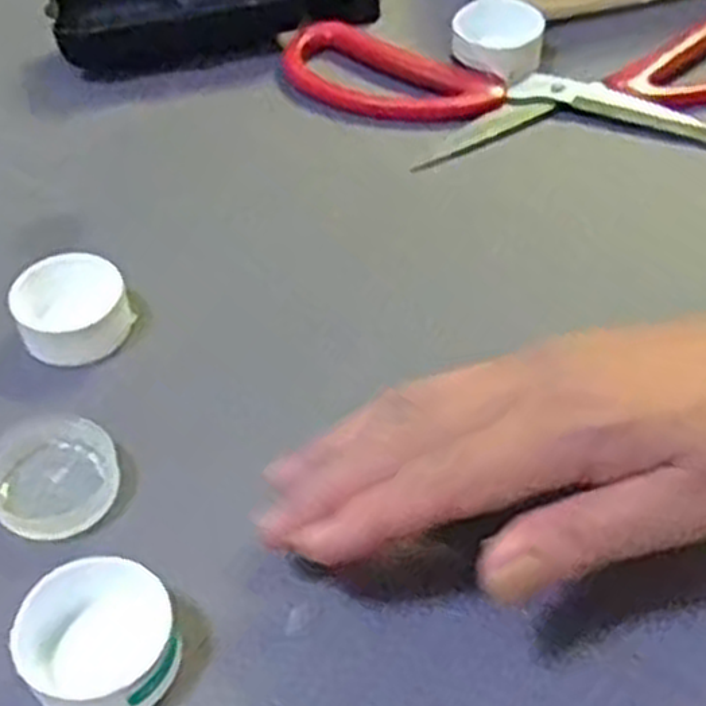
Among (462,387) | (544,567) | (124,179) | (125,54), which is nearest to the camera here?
(544,567)

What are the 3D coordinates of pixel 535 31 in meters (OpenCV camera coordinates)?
(0.078, -0.136, 0.471)

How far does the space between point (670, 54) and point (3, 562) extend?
1.137ft

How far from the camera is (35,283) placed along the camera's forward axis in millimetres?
370

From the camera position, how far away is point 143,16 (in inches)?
20.11

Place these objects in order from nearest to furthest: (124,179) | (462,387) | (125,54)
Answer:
(462,387) → (124,179) → (125,54)

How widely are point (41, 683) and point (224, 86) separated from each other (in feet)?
0.972

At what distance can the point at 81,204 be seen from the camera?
431mm

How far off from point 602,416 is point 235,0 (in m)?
0.337

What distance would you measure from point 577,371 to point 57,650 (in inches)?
5.93

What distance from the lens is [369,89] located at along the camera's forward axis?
1.545ft

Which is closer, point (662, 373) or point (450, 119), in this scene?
point (662, 373)

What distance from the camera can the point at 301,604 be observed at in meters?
0.294

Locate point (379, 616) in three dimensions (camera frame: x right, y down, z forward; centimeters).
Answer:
(0.7, 7.4, 29.1)

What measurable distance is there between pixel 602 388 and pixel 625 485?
0.024 m

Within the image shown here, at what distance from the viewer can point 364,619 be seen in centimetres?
29.1

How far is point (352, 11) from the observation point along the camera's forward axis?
513 mm

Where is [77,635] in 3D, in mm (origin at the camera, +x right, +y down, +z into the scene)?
(-72, 74, 269)

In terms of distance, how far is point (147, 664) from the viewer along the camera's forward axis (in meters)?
0.266

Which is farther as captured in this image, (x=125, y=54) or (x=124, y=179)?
(x=125, y=54)

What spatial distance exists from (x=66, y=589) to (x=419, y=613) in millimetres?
97

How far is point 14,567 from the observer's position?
30.4 centimetres

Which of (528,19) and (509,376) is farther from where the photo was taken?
(528,19)
